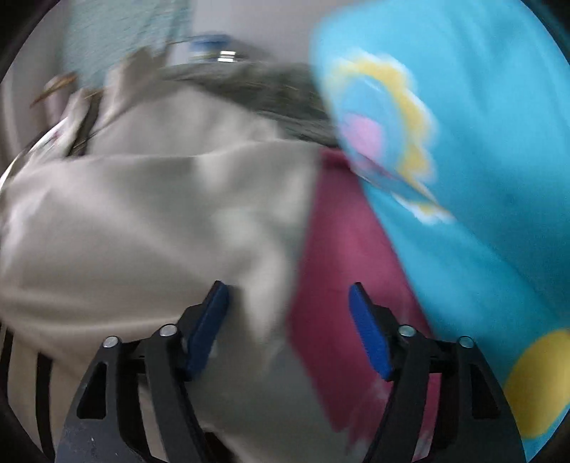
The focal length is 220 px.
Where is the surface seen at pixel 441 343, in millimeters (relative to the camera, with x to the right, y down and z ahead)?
(67, 47, 69)

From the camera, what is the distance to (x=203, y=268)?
0.374 ft

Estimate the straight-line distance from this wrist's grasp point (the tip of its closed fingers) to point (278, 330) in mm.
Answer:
30

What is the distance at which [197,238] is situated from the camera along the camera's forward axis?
12.1 cm

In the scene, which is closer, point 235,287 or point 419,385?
point 419,385

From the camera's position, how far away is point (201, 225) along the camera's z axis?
0.125 meters

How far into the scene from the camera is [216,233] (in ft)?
0.403

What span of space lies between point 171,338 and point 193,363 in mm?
12

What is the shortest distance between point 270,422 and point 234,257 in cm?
9.1

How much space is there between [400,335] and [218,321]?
79mm

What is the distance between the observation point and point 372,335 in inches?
3.25

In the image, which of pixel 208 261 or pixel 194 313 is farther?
pixel 208 261

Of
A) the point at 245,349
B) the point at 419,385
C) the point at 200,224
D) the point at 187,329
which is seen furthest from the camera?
the point at 200,224

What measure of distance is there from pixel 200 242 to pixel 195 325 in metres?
0.059

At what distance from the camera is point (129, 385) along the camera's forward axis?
5.0cm

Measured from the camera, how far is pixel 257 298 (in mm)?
107

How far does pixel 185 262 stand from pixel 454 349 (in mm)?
141

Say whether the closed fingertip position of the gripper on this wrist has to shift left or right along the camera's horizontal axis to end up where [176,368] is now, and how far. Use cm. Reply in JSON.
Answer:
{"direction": "left", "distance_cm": 3.7}

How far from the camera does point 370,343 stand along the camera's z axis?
0.083 metres

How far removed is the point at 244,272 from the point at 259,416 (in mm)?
77

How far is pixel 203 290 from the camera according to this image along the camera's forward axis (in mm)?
110

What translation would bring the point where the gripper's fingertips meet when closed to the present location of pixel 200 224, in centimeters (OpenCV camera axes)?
(-5.4, -4.2, -0.4)

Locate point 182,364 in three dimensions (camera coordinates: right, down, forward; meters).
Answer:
(-0.034, 0.042, 0.056)

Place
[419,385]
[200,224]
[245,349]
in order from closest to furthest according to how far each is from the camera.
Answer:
1. [419,385]
2. [245,349]
3. [200,224]

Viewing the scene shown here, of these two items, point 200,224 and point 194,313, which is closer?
point 194,313

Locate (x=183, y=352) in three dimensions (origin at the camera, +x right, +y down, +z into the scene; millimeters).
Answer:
(-36, 41, 61)
